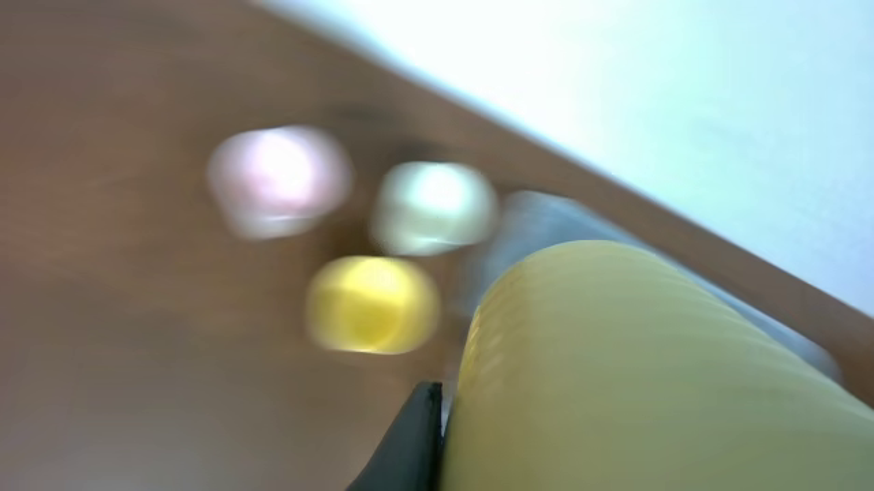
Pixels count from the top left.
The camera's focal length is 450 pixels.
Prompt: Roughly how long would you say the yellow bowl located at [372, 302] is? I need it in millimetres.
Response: Estimated 132 millimetres.

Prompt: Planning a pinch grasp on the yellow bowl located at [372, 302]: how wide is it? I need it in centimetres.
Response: About 7.7 centimetres across.

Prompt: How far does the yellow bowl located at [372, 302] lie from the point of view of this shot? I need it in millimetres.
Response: Around 372 millimetres.

